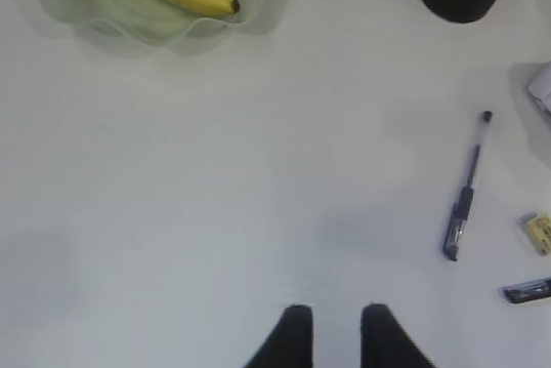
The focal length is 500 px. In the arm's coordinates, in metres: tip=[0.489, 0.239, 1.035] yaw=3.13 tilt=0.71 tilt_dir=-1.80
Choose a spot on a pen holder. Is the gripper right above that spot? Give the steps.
Pen holder: pixel (461, 0)
Going straight down, the gripper lands at: (264, 365)
Error right in the picture ~ 0.168 m
Error up in the picture ~ 0.332 m
Picture right, in the arm's axes = (cos(yaw), sin(yaw)) = (cos(3.13), sin(3.13)) = (-1.000, 0.012)
Picture up, in the arm's axes = (-sin(yaw), cos(yaw)) = (-0.012, -1.000)
Move = error right * picture right + error up * picture up = 0.168 * (-1.000, 0.012) + 0.332 * (-0.012, -1.000) = (-0.172, -0.330) m
New position = tip + move = (0.489, 0.239) + (-0.172, -0.330) = (0.317, -0.091) m
Distance to move = sqrt((-0.172)**2 + (-0.330)**2) = 0.372 m
Lined up (within 0.02 m)? 0.372 >= 0.02, so no
